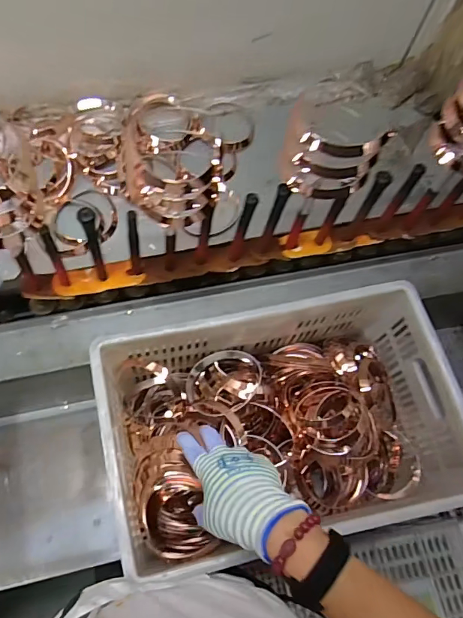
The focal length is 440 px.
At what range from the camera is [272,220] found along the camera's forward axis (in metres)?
0.675

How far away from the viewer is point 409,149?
89.3cm

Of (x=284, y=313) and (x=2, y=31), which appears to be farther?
(x=2, y=31)

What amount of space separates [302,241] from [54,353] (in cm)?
43.4

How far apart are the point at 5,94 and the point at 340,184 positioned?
0.643 m

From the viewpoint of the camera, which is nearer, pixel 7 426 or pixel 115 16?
pixel 7 426

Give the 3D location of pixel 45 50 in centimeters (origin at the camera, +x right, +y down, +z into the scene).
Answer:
(-34.3, -46.5, 85.1)

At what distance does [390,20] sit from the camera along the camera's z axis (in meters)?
0.850

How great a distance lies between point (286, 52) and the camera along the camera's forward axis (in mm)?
874

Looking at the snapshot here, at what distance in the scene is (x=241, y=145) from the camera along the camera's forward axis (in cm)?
84.4

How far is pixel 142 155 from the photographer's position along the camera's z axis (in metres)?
0.808

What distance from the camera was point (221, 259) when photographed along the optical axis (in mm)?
716

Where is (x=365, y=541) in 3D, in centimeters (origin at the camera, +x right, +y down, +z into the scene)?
(26.7, 46.6, 84.5)

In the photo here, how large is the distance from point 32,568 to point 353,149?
767 millimetres

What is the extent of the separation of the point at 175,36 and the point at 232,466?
793 millimetres

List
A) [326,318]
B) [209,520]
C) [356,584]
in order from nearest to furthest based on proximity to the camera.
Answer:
[356,584]
[209,520]
[326,318]

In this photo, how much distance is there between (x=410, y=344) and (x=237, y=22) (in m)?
0.650

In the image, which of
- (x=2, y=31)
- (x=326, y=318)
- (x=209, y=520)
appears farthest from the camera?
(x=2, y=31)

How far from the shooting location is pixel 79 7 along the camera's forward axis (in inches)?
33.25

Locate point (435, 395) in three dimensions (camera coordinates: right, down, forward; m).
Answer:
(0.285, 0.124, 0.625)

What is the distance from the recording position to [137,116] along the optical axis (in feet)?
2.699

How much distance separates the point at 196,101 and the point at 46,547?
2.785 ft

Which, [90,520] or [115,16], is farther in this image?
[115,16]
